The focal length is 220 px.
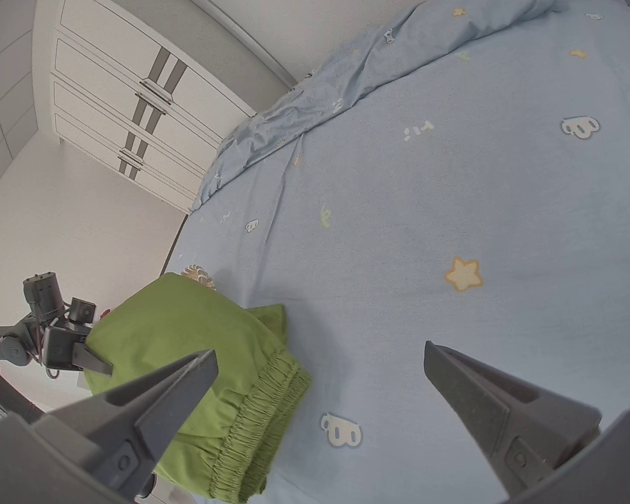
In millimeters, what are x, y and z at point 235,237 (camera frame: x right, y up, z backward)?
(-206, 38, -564)

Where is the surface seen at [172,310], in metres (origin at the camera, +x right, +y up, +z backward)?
(-0.173, -0.072, -0.241)

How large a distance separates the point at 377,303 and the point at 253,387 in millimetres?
154

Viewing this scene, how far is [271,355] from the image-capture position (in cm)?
21.1

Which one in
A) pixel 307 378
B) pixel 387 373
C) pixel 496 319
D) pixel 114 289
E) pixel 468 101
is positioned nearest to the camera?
pixel 496 319

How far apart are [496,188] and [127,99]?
1.864m

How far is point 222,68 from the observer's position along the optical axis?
952 millimetres

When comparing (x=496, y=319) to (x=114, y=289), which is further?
(x=114, y=289)

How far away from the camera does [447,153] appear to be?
0.253 m

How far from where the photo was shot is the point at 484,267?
178mm

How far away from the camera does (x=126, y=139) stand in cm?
130.4

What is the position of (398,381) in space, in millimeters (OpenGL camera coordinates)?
(78, -122, -187)

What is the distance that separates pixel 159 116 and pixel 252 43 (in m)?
0.779

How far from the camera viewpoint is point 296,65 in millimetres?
1237

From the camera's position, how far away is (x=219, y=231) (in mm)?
677

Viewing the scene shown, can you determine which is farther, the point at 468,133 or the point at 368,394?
the point at 468,133

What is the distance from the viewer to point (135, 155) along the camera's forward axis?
1467 mm

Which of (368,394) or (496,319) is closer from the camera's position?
(496,319)

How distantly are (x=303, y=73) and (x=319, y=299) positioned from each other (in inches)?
64.40

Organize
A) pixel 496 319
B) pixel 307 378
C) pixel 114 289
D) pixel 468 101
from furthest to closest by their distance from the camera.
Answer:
pixel 114 289, pixel 468 101, pixel 307 378, pixel 496 319

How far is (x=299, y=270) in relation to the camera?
0.345m

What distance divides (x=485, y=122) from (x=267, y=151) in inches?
24.52

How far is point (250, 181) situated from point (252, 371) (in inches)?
24.23
